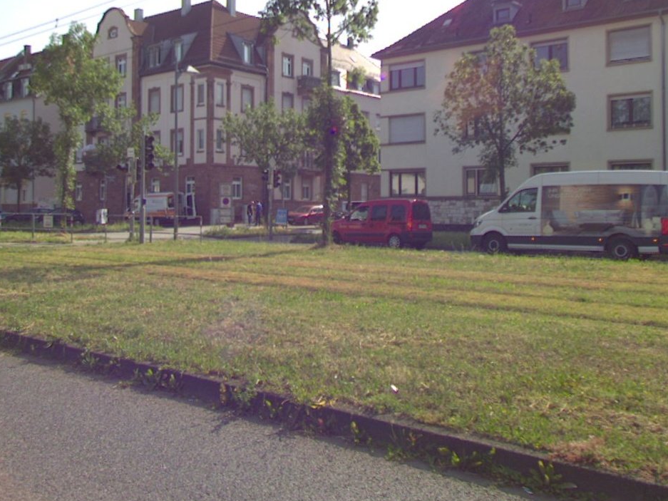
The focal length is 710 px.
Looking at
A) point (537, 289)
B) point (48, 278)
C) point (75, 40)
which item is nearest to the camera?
point (537, 289)

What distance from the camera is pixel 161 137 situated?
181 feet

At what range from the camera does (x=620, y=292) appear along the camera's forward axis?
423 inches

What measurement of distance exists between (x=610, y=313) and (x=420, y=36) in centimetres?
3660

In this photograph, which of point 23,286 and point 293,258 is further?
point 293,258

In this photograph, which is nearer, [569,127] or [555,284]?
[555,284]

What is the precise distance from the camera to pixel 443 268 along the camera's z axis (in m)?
14.8

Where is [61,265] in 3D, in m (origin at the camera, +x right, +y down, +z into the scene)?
(-5.95, 0.33, 15.12)

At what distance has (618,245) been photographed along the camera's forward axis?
66.9 ft

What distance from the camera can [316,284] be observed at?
11538 millimetres

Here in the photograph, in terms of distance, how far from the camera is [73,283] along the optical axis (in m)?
11.1

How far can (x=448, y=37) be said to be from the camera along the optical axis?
4084 centimetres

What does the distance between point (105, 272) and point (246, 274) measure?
286 centimetres

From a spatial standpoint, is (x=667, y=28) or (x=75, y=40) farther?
(x=667, y=28)

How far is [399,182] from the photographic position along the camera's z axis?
42.8 meters

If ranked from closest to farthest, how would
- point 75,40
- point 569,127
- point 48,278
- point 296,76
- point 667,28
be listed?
point 48,278 → point 75,40 → point 569,127 → point 667,28 → point 296,76

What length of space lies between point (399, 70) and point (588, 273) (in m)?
30.4

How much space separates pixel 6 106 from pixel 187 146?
2789 cm

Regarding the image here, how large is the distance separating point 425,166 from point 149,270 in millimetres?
29156

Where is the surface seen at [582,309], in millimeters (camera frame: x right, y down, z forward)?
(2946, 665, 8925)

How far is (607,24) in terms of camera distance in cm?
3514

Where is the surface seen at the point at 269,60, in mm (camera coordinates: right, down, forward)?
(-5242, -14973, 56656)

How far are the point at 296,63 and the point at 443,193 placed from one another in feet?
79.7
